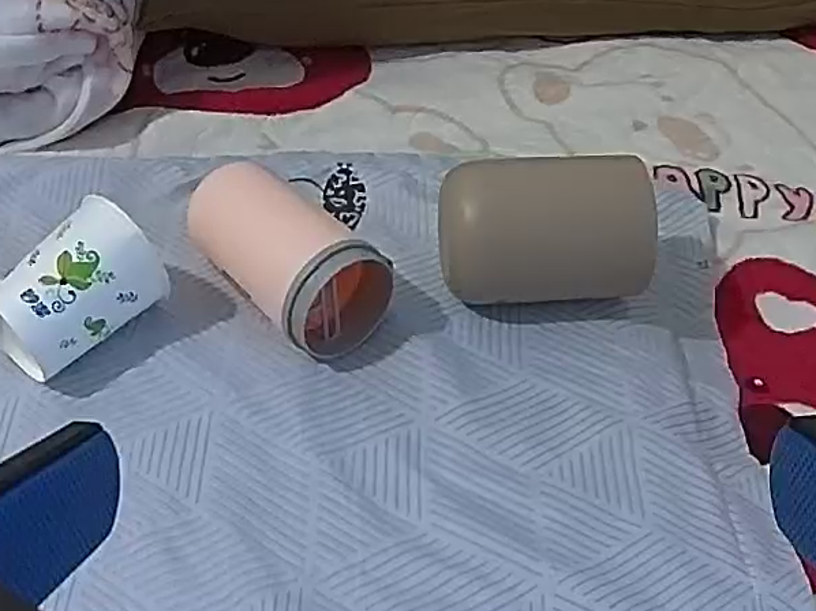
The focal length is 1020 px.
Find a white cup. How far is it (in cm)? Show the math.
Position in the image: (94, 272)
Endpoints: (34, 248), (113, 334)
Size in the image = sqrt((113 - 34)**2 + (334 - 248)**2) = 117 px
Actual size ~ 5.8 cm
Depth = focal length * actual size / size in the image = 1020 * 5.8 / 117 = 50.6 cm
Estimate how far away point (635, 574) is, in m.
0.42
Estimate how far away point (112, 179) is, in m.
0.62
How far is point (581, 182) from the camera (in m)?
0.52
